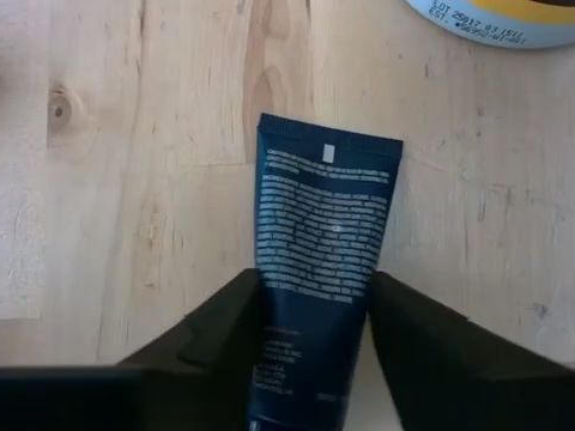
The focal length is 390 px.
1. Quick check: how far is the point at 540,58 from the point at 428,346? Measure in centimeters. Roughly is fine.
11
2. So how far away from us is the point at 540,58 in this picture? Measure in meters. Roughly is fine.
0.13
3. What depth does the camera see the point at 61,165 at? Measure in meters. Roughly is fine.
0.12
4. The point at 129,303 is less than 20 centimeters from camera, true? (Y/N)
Y
